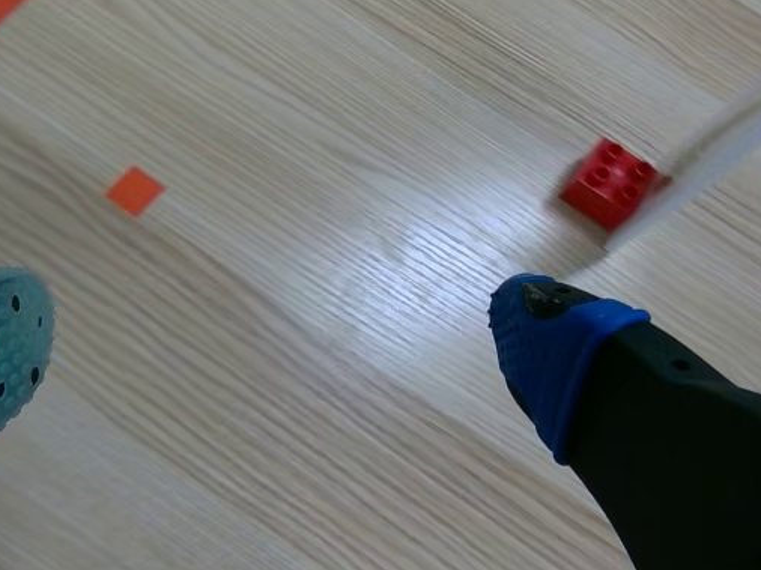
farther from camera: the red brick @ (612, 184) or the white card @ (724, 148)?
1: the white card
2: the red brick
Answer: 2
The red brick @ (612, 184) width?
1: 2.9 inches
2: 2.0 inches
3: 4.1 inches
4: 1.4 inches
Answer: 4
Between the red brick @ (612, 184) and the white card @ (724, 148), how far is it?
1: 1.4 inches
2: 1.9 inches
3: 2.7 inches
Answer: 3
